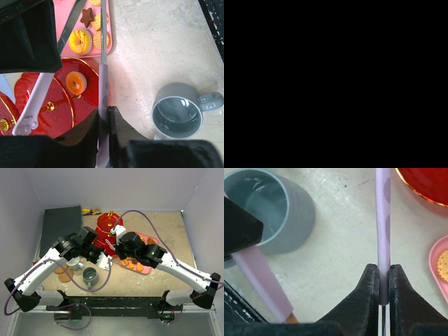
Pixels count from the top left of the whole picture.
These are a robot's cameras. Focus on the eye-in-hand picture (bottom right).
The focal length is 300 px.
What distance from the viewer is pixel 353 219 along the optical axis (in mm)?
404

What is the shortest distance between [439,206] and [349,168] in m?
0.133

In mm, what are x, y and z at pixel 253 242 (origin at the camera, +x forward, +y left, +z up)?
(146, 37, 5)

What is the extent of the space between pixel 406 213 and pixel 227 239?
29.5 cm

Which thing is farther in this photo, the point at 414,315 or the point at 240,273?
the point at 240,273

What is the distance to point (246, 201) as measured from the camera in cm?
41.6

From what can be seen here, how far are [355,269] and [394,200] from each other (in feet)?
0.347

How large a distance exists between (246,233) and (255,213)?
293 millimetres

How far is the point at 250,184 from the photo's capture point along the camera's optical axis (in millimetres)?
385

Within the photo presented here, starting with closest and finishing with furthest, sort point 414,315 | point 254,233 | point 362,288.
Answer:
point 414,315 < point 362,288 < point 254,233

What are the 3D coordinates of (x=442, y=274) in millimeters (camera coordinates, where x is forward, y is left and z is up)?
(367, -136, -29)

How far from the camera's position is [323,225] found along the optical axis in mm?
413

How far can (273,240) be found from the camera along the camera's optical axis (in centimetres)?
34.5

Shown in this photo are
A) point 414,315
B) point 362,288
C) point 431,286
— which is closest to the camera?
point 414,315

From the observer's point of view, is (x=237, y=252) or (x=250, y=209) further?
(x=250, y=209)

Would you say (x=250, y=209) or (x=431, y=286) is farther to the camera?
(x=250, y=209)

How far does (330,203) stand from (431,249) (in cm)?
15.0

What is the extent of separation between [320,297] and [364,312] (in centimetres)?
33.1

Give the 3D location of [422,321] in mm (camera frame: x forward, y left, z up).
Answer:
(77, -23, -18)

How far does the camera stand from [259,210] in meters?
0.424

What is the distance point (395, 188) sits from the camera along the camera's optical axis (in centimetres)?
39.3

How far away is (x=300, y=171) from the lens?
420 mm

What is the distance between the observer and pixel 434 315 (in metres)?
0.081
